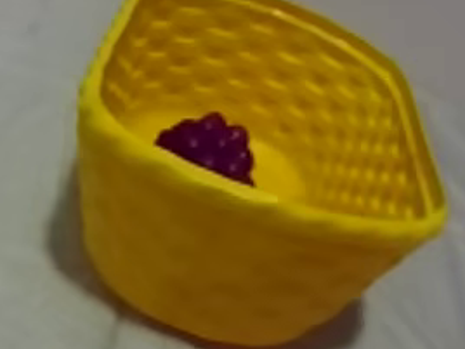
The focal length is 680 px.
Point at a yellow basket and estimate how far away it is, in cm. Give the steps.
Location: (242, 261)
Endpoints: (82, 93), (410, 249)
Size in pixels = √((410 - 82)² + (249 - 93)²) = 363 px
True size ≈ 15.5 cm
Distance from the camera = focal length × true size / size in pixels = 680 × 15.5 / 363 = 29.0 cm
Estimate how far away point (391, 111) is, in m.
0.405
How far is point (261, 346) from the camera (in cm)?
35.2
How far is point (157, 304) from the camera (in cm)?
32.5
